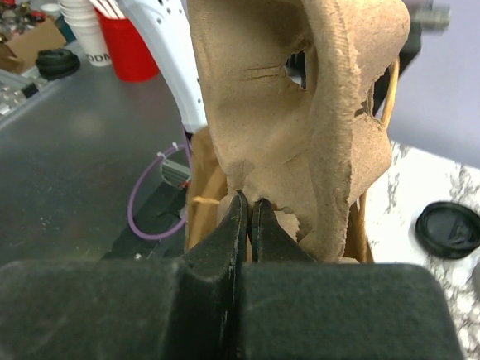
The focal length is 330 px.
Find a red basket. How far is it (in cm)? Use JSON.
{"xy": [133, 62], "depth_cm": 71.5}
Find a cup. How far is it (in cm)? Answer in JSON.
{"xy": [88, 35], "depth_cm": 70.1}
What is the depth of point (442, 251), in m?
0.495
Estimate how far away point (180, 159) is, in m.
0.614
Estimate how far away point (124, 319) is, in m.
0.030
